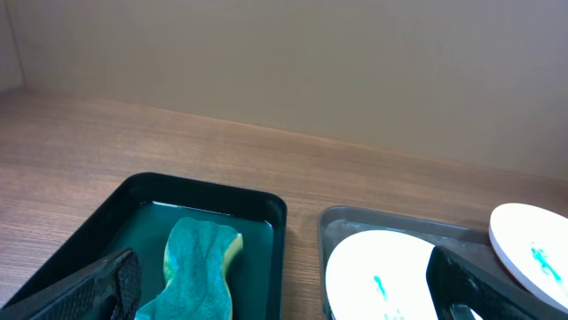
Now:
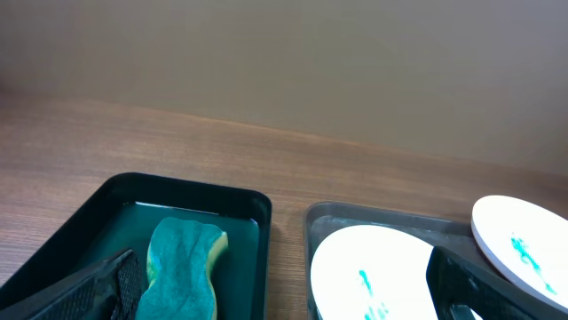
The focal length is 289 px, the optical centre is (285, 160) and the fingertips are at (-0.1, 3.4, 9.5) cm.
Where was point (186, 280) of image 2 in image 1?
[203, 280]
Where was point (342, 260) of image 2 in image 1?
[357, 265]
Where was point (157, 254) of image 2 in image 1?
[174, 254]
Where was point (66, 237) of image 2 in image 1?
[86, 235]
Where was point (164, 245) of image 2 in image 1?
[181, 245]
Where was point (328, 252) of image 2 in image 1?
[343, 256]
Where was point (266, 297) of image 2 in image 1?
[282, 300]
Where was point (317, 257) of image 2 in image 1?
[331, 261]
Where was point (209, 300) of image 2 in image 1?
[226, 301]
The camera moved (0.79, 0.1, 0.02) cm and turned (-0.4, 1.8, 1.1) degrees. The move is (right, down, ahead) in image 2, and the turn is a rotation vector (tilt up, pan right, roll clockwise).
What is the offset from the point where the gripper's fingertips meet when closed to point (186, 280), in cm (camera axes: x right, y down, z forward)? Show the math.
Same point in image 1: (203, 280)
Lens distortion: small
Corrected for the turn = (203, 280) rotated by (0.4, -1.8, -1.1) degrees = (196, 280)
Parallax in x = 196 − 186 = 10 px
Pixels from centre = 196 − 285 = -89 px
Depth = (focal length × move right − pixels from centre × move ahead) / parallax = (289 × 0.79 − (-89) × 0.02) / 10 = (228.31 − (-1.78)) / 10 = 230.09 / 10 = 23.0 cm
Right of the camera = (x − centre x) × depth / focal length = (186 − 285) × 23.0 / 289 = -7.9 cm
Down from the camera = (y − centre y) × depth / focal length = (280 − 160) × 23.0 / 289 = 9.6 cm
Offset = (right, down, depth) − fingertips = (-7.9, 9.6, 23.0) − (-0.1, 3.4, 9.5) = (-7.8, 6.2, 13.5) cm
Between the fingers? no
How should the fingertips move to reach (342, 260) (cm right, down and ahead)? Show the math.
Same point in image 1: (357, 265)
Lens distortion: small
Corrected for the turn = (357, 265) rotated by (0.4, -1.8, -1.1) degrees = (349, 261)
Parallax in x = 349 − 342 = 7 px, too small to triangulate
Depth by eye ≈ 31.2 cm
Right of the camera = (x − centre x) × depth / focal length = (342 − 285) × 31.2 / 289 = 6.2 cm
Down from the camera = (y − centre y) × depth / focal length = (260 − 160) × 31.2 / 289 = 10.8 cm
Offset = (right, down, depth) − fingertips = (6.2, 10.8, 31.2) − (-0.1, 3.4, 9.5) = (6.3, 7.4, 21.7) cm
Between the fingers? no
